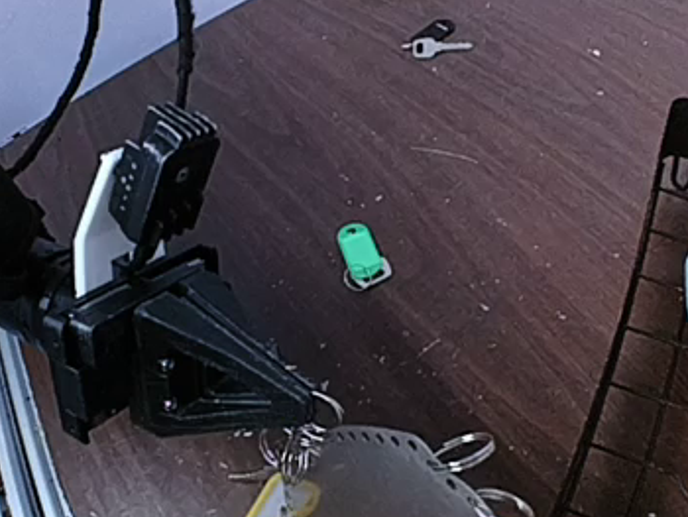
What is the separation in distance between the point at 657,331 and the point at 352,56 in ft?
1.220

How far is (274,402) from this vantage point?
0.262 meters

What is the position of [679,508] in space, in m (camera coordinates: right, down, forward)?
(0.174, 0.126, 0.298)

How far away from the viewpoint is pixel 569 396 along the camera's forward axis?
13.93 inches

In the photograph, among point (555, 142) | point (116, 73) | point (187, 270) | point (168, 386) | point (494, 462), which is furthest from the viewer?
point (116, 73)

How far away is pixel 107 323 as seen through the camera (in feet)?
0.837

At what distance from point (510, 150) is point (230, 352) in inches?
11.69

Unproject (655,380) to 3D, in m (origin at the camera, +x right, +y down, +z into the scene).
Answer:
(0.175, 0.067, 0.344)

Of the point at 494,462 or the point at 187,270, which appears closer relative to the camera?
the point at 187,270

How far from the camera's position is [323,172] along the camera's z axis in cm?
50.9

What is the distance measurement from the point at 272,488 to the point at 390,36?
0.426 metres

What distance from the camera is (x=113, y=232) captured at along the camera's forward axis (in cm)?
27.0

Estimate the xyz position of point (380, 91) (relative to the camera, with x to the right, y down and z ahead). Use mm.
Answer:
(32, -141, 554)

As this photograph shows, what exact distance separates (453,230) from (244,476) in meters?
0.208

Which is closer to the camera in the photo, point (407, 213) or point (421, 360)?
point (421, 360)

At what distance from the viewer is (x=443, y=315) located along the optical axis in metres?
0.406

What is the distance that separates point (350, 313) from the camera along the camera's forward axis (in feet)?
1.387

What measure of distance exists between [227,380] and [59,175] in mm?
402

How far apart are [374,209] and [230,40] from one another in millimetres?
306

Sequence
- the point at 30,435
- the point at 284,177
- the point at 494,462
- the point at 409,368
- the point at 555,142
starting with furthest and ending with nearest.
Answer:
the point at 284,177 > the point at 555,142 > the point at 30,435 > the point at 409,368 > the point at 494,462

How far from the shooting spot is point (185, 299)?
0.279m

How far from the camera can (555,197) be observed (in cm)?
44.2
